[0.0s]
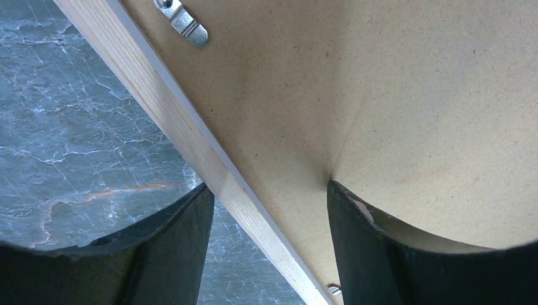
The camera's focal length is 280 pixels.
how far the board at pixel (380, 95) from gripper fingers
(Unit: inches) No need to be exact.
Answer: 3 inches
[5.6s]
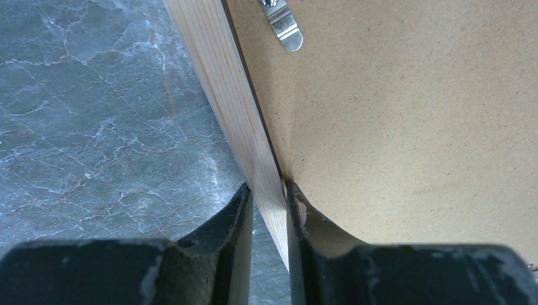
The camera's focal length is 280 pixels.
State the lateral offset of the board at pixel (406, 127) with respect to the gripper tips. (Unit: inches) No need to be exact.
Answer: right by 3 inches
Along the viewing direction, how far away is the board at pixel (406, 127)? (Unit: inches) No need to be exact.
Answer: 5 inches
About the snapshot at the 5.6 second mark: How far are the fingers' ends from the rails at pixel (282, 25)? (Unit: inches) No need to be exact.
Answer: 3 inches
